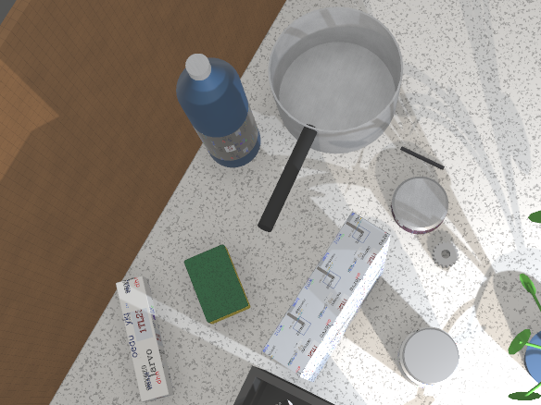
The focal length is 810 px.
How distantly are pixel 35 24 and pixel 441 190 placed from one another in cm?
66.9

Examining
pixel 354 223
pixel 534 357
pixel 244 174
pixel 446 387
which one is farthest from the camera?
pixel 244 174

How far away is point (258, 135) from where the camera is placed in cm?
128.5

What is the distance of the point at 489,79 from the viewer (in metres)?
1.295

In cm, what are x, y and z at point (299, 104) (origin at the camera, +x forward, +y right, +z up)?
(131.4, 4.7, 16.0)

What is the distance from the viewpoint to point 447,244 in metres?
1.227

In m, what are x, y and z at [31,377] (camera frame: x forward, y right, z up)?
(1.915, -0.561, -0.413)

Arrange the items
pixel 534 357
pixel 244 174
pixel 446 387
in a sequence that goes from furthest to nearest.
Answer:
1. pixel 244 174
2. pixel 446 387
3. pixel 534 357

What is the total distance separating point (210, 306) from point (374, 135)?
0.365 meters

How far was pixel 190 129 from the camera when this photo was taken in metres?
2.099

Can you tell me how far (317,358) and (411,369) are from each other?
0.545 ft

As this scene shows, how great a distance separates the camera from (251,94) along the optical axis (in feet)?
4.367

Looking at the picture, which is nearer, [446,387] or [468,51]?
[446,387]

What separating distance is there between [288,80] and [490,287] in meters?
0.457

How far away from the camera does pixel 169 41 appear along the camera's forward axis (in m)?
1.723

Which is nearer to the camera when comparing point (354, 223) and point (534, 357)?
point (354, 223)

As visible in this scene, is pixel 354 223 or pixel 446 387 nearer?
pixel 354 223

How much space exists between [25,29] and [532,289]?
828 millimetres

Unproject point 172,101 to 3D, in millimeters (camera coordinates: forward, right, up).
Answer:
(1899, -228, 237)

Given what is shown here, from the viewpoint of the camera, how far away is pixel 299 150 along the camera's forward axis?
3.846ft

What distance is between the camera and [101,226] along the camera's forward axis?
1864 millimetres

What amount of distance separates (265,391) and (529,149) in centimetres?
55.3

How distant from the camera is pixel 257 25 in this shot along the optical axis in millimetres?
2193
